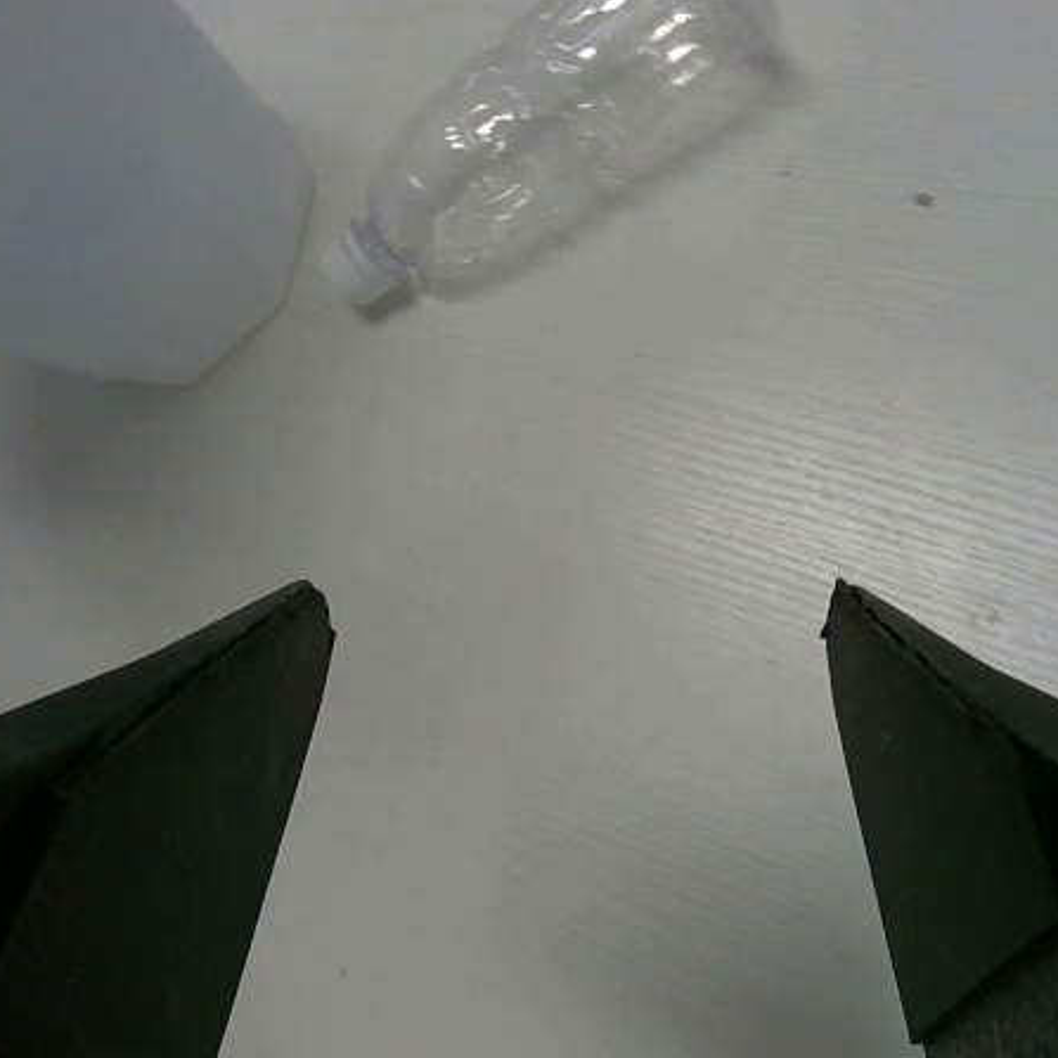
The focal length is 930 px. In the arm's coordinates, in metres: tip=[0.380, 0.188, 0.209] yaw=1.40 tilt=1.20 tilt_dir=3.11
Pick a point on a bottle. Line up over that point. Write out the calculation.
Bottle: pixel (649, 53)
Going straight down, the gripper lands at: (783, 700)
Gap right in the image: about -0.038 m
Gap up in the image: about 0.260 m
Image right, in the arm's axes = (cos(yaw), sin(yaw)) = (cos(1.40), sin(1.40)) = (0.170, 0.985)
Image up, in the arm's axes = (-sin(yaw), cos(yaw)) = (-0.985, 0.170)
Move = gap right * image right + gap up * image up = -0.038 * (0.170, 0.985) + 0.260 * (-0.985, 0.170) = (-0.263, 0.007) m
Goal = tip + move = (0.380, 0.188) + (-0.263, 0.007) = (0.117, 0.195) m
Distance to move = sqrt((-0.263)^2 + 0.007^2) = 0.263 m
Lined up already (within 0.02 m)? 0.263 >= 0.02, so no
